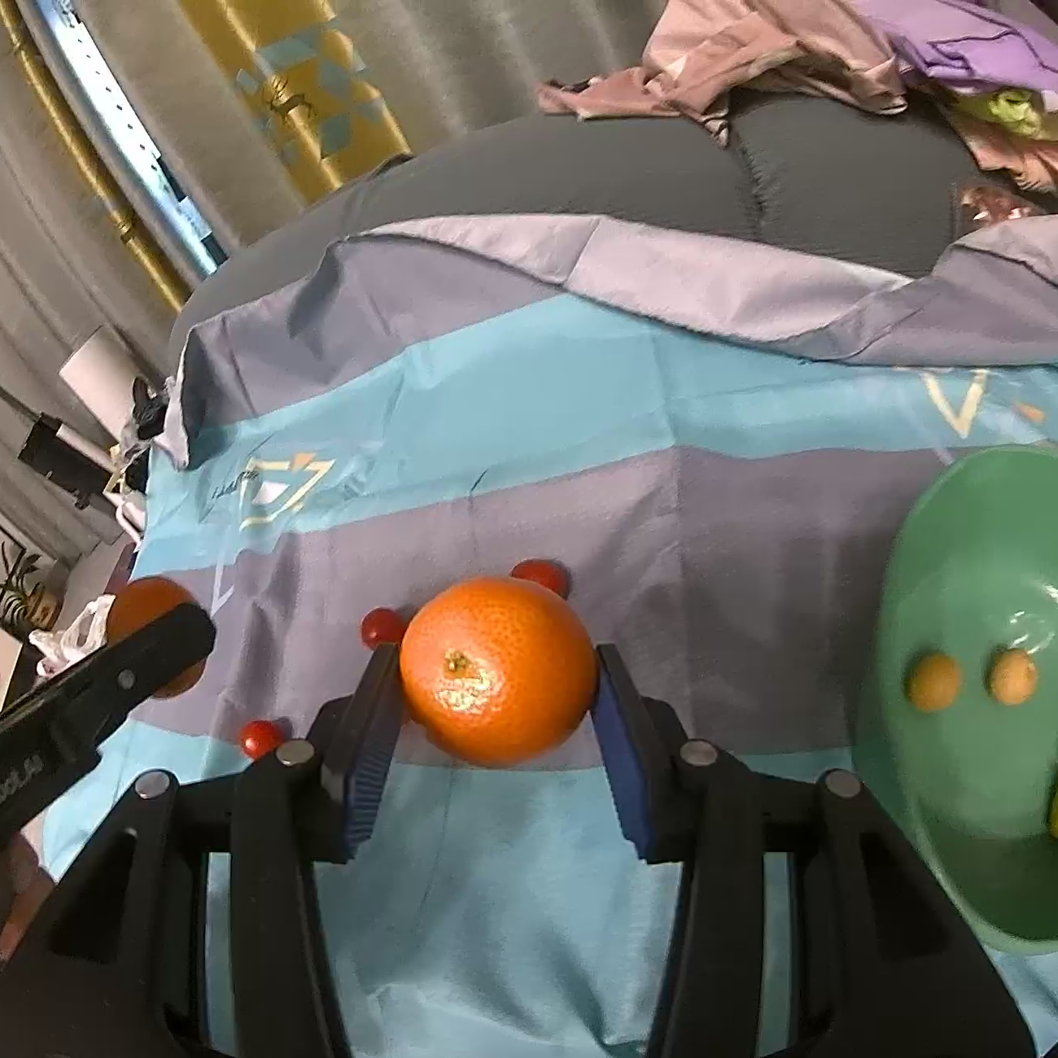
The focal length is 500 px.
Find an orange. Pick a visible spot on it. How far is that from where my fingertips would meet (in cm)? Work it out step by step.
Where the fingertips would meet: pixel (505, 669), depth ≈ 12.9 cm
Orange: pixel (497, 659), depth ≈ 9.8 cm
Forward = object depth - fingertip depth = 9.8 - 12.9 = -3.1 cm
Right of the fingertips ≈ -0.2 cm
Down from the fingertips ≈ -1.1 cm
Straight-line distance = √(forward² + right² + down²) = √((-3.1)² + (-0.2)² + (-1.1)²) = 3.3 cm
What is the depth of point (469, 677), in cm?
9.8
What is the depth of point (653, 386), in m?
0.349
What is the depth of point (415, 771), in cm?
24.4
